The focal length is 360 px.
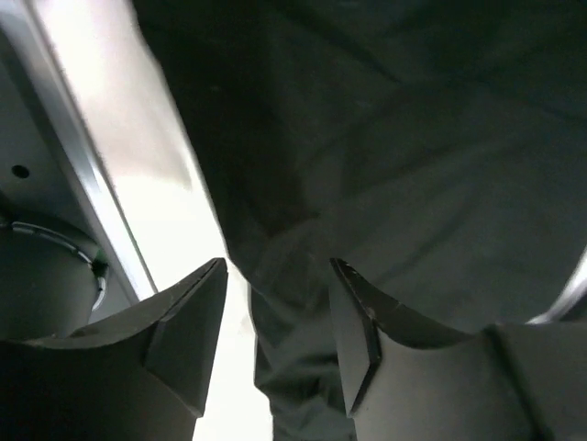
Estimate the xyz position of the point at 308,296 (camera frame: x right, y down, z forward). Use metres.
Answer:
(0.007, 0.040, 0.205)

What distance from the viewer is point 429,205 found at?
18.3 cm

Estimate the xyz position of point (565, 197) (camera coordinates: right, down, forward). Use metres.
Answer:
(0.139, -0.014, 0.184)

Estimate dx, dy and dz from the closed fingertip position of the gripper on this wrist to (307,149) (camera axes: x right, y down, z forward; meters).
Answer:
(0.011, -0.050, 0.009)

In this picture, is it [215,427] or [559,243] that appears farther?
[215,427]

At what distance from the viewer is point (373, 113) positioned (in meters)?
0.153

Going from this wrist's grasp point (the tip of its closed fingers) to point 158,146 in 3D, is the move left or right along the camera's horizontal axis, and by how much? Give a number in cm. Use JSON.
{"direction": "left", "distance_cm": 5.1}

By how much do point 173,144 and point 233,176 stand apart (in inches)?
1.11

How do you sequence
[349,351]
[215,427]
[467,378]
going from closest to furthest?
1. [467,378]
2. [349,351]
3. [215,427]

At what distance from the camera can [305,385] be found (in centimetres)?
26.4

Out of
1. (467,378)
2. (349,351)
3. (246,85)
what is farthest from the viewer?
(246,85)

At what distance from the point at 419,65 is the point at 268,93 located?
6.2 cm

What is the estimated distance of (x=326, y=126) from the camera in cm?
15.4

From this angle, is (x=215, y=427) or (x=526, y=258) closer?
(x=526, y=258)

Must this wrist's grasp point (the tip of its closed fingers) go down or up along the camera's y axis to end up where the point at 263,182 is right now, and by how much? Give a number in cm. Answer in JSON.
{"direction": "up", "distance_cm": 3.6}

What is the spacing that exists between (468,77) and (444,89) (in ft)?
0.035

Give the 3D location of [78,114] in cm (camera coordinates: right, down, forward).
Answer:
(-8.2, -4.2, 13.4)

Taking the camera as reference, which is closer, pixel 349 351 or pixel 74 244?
pixel 349 351

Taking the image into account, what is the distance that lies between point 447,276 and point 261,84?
15.1 cm

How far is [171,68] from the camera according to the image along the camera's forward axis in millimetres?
129

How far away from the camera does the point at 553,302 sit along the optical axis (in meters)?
0.218

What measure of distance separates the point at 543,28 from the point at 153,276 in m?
0.209

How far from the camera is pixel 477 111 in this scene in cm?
15.9

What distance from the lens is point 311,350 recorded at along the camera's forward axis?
0.760ft

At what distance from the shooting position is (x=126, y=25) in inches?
4.67

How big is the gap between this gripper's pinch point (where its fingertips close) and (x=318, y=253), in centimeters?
4.6

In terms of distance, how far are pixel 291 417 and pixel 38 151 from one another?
243 mm
